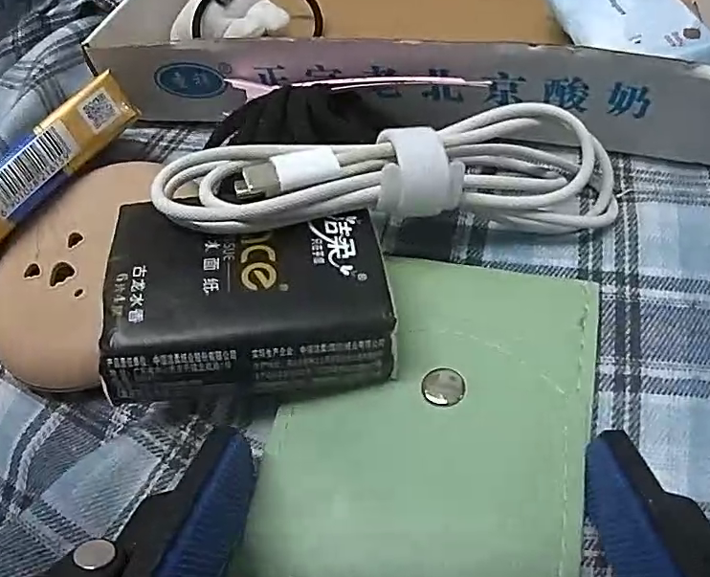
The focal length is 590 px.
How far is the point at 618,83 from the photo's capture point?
14.7cm

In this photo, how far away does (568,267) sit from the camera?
15.0 cm

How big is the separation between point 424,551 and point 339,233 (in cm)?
7.2

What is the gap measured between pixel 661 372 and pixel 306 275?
87 millimetres

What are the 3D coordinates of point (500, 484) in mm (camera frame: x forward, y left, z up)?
(114, -30, -41)

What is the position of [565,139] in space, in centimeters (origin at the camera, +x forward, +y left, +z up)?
(15.4, -5.9, 4.2)

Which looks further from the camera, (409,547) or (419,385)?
(419,385)

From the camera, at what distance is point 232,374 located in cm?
12.2

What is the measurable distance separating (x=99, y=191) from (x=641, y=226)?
16.8cm

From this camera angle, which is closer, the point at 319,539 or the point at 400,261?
the point at 319,539

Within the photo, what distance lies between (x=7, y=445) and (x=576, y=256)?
0.172m

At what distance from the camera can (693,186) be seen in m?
0.159

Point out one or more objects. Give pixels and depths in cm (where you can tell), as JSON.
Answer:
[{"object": "cardboard box", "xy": [416, 96]}, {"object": "white hair tie", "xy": [244, 14]}, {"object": "light blue tissue pack", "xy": [636, 14], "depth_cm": 16.6}, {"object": "coiled white cable", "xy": [397, 182]}, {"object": "black tissue pack", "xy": [244, 306], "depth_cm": 12.1}, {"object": "green snap pouch", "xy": [426, 507], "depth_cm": 11.4}]

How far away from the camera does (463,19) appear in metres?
0.226

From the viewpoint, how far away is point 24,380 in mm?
152

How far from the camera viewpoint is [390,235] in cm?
16.6

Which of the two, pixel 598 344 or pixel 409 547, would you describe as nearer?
pixel 409 547

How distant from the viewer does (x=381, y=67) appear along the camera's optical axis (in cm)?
16.9
